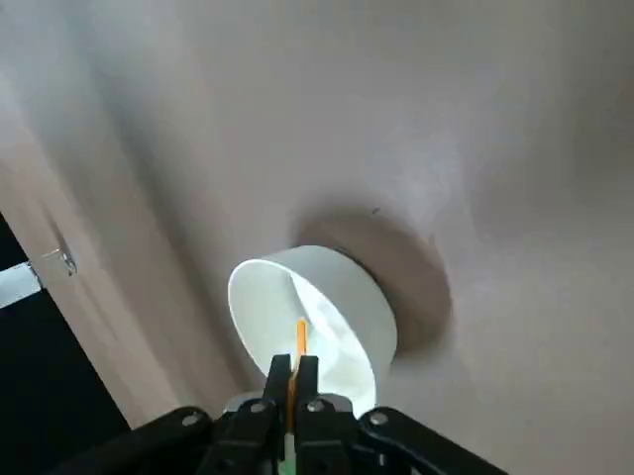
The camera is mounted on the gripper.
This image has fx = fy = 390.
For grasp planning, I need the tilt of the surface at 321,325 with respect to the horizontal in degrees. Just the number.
13
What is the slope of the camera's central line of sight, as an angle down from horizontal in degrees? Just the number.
41
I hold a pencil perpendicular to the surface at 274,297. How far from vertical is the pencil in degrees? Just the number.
59
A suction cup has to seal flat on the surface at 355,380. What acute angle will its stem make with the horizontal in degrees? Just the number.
41
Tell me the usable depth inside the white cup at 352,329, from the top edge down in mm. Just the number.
41
